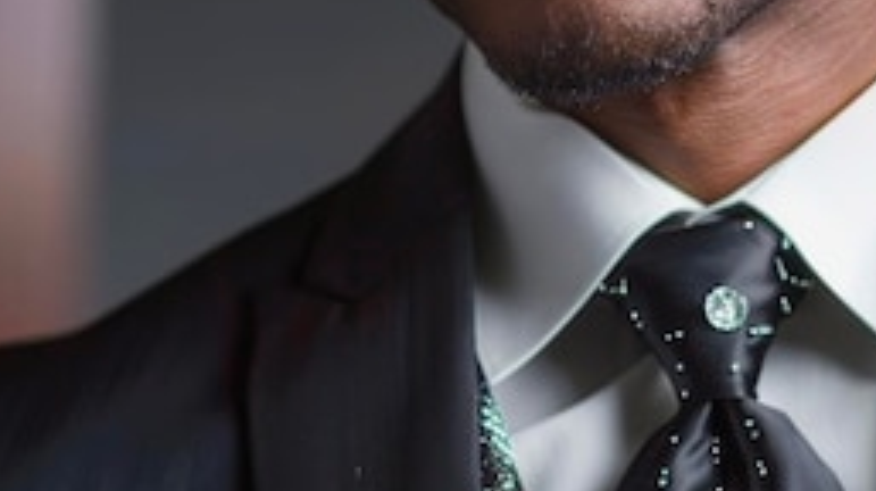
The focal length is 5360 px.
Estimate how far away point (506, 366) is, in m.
1.434
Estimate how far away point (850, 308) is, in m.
1.422
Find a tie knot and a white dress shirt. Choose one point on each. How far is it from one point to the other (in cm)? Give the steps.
Tie knot: at (710, 301), depth ≈ 141.0 cm
White dress shirt: at (809, 359), depth ≈ 142.4 cm
Offset across the image ≈ 3.1 cm
Depth offset = 142.4 - 141.0 = 1.4 cm
Distance = √(offset across the image² + depth offset²) = √(3.1² + 1.4²) = 3.4 cm
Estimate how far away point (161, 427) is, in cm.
144.1
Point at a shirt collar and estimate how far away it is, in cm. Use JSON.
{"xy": [622, 199], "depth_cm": 143.2}
